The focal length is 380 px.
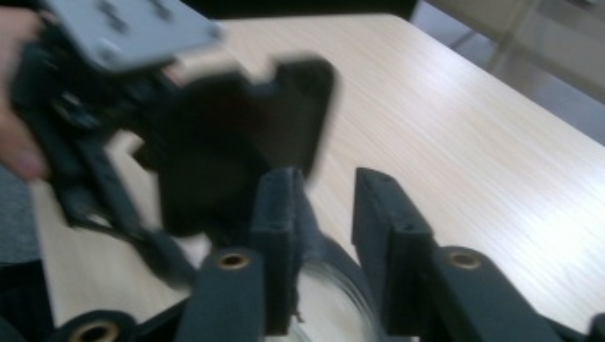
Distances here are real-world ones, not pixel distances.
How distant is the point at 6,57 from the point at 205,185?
107mm

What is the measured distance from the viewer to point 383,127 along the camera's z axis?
1.347 ft

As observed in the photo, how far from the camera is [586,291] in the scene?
0.301 m

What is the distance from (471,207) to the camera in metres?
0.346

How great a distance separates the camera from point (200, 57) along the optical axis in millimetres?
440

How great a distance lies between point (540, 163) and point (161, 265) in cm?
41.0

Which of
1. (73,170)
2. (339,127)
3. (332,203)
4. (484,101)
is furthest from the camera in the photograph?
(484,101)

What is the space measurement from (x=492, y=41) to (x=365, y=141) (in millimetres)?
1540

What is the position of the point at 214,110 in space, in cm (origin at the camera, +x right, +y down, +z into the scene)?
(-3.0, -2.1, 12.9)

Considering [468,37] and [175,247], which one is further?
[468,37]

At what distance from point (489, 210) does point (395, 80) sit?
0.714 feet

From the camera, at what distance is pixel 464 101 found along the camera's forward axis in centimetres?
49.4

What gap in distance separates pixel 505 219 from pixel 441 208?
0.060m

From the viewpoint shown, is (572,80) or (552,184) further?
(572,80)

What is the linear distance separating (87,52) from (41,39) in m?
0.035

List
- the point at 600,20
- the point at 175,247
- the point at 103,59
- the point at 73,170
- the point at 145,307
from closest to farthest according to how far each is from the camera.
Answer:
the point at 103,59 → the point at 73,170 → the point at 175,247 → the point at 145,307 → the point at 600,20

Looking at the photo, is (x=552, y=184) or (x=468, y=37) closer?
(x=552, y=184)

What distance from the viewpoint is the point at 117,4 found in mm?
142

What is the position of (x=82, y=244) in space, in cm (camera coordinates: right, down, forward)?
(-14.1, 4.7, 23.9)

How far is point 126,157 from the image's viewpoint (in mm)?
299

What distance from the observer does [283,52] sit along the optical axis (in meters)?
0.488

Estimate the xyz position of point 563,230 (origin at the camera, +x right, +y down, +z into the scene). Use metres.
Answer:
(0.233, 0.053, 0.349)

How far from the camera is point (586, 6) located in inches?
53.68
